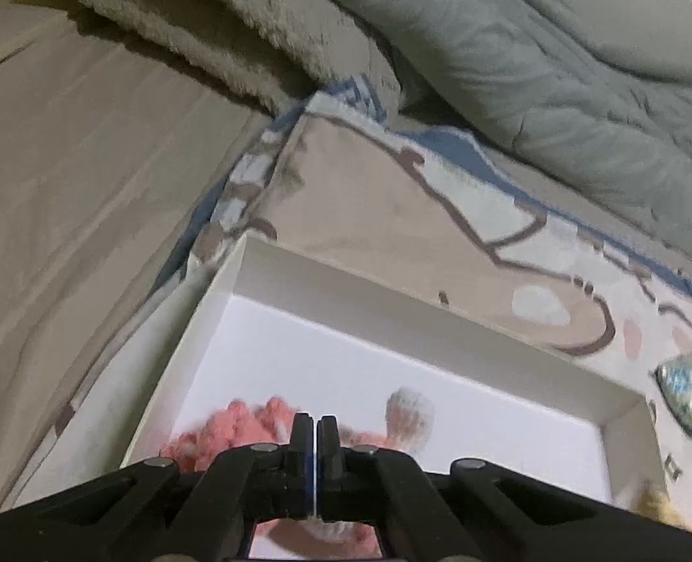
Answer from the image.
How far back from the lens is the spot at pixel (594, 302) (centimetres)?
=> The camera is separated from the spot at pixel (594, 302) by 42.5 cm.
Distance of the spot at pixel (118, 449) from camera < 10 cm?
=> no
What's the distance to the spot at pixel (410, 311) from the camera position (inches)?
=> The camera sees the spot at pixel (410, 311) at a depth of 11.3 in.
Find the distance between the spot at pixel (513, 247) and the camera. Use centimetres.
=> The spot at pixel (513, 247) lies at roughly 44.2 cm from the camera.
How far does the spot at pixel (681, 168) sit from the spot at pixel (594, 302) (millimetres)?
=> Between the spot at pixel (594, 302) and the spot at pixel (681, 168), the distance is 429 mm.
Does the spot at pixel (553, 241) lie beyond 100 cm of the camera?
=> no
